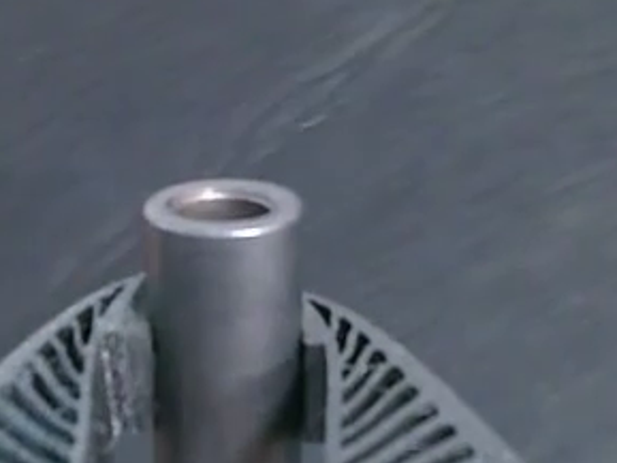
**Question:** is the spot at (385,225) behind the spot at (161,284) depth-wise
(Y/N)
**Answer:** Y

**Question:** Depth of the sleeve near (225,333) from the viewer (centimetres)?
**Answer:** 11.5 centimetres

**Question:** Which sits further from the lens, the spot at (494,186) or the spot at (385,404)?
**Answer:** the spot at (494,186)

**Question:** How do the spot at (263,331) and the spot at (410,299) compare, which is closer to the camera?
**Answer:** the spot at (263,331)

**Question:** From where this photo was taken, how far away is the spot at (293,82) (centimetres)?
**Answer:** 32.2 centimetres

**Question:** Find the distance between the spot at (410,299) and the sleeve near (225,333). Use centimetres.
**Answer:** 16.9 centimetres

